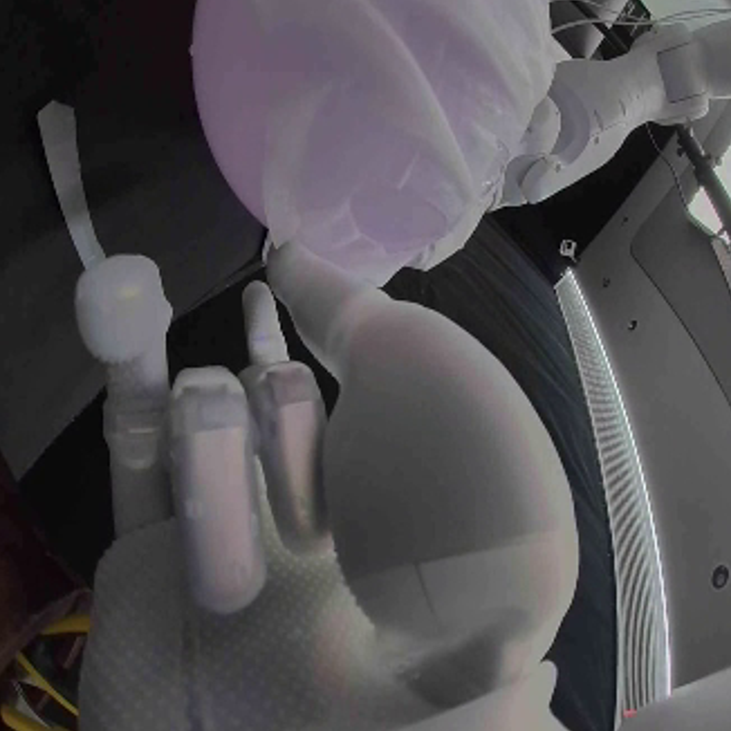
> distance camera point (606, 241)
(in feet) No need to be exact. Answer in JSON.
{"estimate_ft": 6}
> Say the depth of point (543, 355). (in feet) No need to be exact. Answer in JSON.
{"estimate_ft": 5}
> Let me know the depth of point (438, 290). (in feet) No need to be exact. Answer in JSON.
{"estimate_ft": 4}
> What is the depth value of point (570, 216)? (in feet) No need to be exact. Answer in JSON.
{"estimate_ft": 7}
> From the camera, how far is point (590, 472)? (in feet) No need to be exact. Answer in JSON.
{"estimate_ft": 4}
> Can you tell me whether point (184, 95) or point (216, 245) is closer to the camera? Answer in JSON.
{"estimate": "point (184, 95)"}
